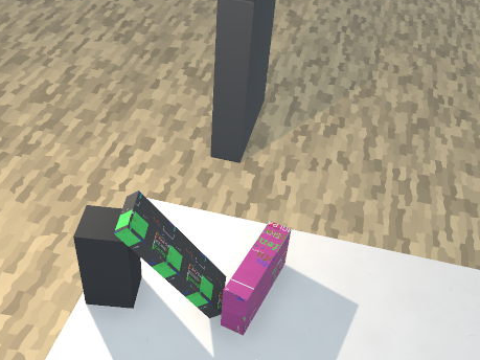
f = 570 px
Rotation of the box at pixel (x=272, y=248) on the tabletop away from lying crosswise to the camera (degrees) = 63
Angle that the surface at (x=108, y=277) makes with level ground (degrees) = 90
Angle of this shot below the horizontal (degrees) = 41
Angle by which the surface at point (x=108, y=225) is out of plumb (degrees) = 90
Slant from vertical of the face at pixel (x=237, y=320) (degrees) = 0
